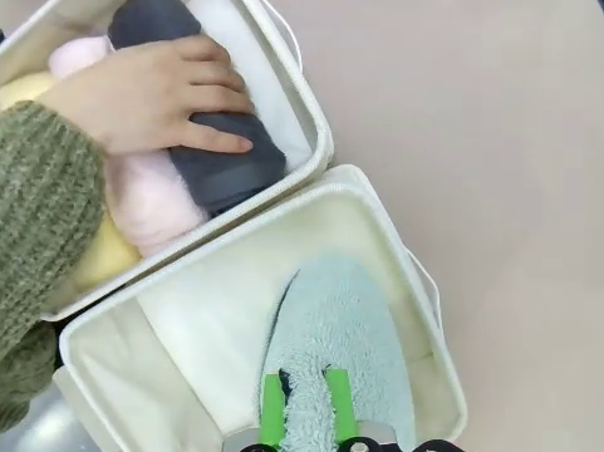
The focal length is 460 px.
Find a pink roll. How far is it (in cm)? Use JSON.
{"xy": [153, 209], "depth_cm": 37.0}
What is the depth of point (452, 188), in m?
0.40
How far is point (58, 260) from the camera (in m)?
0.27
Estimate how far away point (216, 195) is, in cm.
36.1
